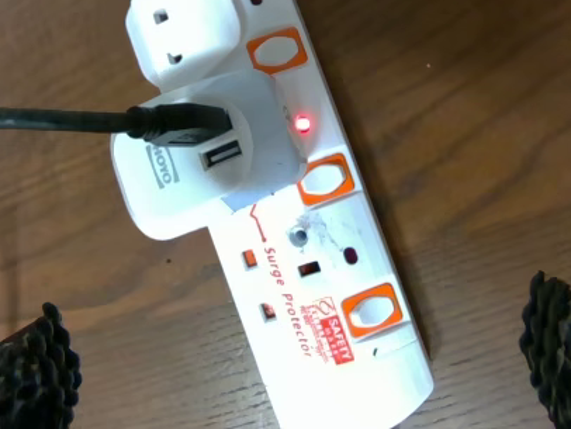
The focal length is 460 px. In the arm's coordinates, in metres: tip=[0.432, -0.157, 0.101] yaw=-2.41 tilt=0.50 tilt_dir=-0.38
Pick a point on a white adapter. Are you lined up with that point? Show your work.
White adapter: at (217, 27)
Going straight down, the gripper lands at: (335, 265)
Gap right in the picture ~ -0.045 m
Gap up in the picture ~ 0.095 m
Picture right, in the arm's axes = (cos(yaw), sin(yaw)) = (cos(-2.41), sin(-2.41)) = (-0.744, -0.668)
Picture up, in the arm's axes = (-sin(yaw), cos(yaw)) = (0.668, -0.744)
Move = gap right * picture right + gap up * picture up = -0.045 * (-0.744, -0.668) + 0.095 * (0.668, -0.744) = (0.097, -0.041) m
New position = tip + move = (0.432, -0.157) + (0.097, -0.041) = (0.529, -0.198) m
Distance to move = sqrt(0.097**2 + (-0.041)**2) = 0.105 m
Lined up (within 0.02 m)? 0.105 >= 0.02, so no
